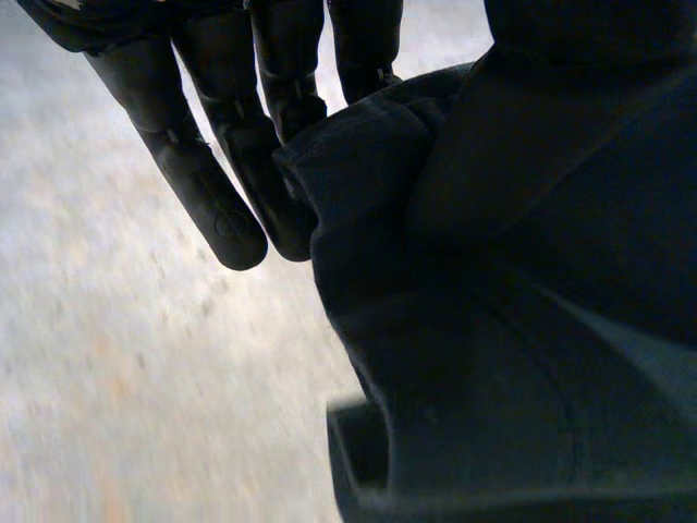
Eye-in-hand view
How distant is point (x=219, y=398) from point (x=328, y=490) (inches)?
Close to 6.5 inches.

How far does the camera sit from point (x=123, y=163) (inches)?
Depth: 28.1 inches.

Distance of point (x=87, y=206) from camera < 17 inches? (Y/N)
N

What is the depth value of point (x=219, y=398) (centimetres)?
Roughly 51.0 centimetres from the viewpoint.

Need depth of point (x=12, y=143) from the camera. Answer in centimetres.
Roughly 72.4 centimetres from the viewpoint.

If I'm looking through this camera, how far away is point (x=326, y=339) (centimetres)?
Maybe 55.8 centimetres.

